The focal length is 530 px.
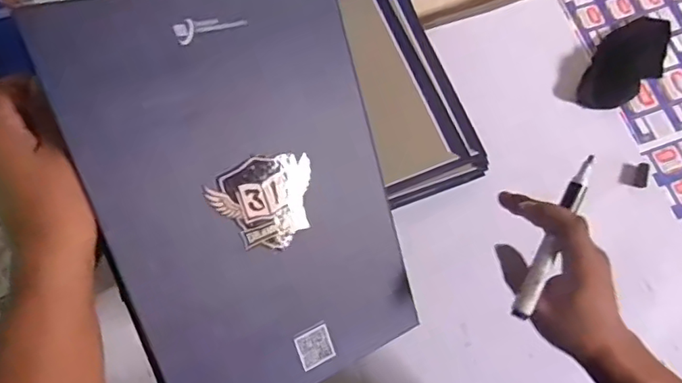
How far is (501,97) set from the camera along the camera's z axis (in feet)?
2.585

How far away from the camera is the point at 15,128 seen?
337 millimetres

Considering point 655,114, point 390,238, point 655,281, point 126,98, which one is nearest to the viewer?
point 126,98

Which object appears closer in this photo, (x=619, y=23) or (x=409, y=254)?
(x=409, y=254)

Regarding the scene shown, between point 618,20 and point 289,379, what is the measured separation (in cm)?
70.4

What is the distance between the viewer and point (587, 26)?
78.2 centimetres

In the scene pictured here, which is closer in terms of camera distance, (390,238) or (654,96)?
(390,238)

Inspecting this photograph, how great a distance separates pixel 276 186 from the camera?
0.398 m

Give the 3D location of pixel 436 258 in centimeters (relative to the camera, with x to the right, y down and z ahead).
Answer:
(11.9, 8.4, 64.9)

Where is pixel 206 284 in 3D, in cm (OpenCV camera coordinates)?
(-9.5, 6.7, 38.7)

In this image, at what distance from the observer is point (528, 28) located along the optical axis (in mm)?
787

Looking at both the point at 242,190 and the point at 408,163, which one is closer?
the point at 242,190

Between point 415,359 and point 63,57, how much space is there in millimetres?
475

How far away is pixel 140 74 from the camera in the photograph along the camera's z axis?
0.371 metres

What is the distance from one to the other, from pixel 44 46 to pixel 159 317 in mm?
181

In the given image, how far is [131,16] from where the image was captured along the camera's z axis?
0.364m

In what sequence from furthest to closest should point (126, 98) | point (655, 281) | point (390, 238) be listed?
point (655, 281) > point (390, 238) > point (126, 98)

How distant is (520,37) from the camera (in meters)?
0.786

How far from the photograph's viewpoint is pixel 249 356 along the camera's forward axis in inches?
15.64

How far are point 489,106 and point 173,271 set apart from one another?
0.570 metres

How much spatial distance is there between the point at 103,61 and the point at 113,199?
8.8cm

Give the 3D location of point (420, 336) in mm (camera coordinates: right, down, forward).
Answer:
(98, 177, 634)

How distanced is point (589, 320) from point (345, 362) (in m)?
0.195
